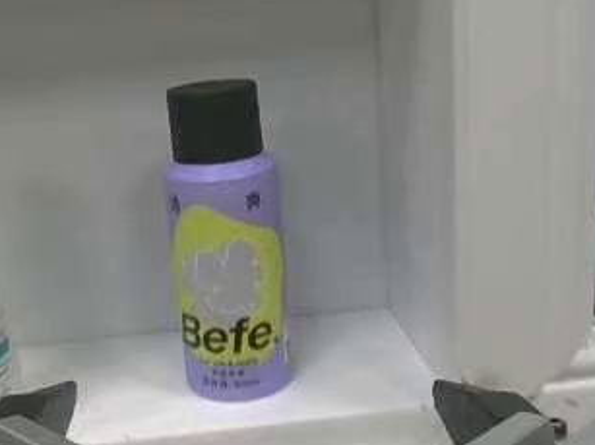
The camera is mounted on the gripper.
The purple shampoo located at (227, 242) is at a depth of 28.1 cm.
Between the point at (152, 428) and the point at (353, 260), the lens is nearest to the point at (152, 428).
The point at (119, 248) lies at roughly 35.1 cm from the camera.
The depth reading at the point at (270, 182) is 28.6 cm.
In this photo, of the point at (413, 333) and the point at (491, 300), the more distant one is the point at (413, 333).
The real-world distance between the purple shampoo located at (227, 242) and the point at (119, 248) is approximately 9.1 cm.
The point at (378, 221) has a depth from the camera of 36.3 cm.
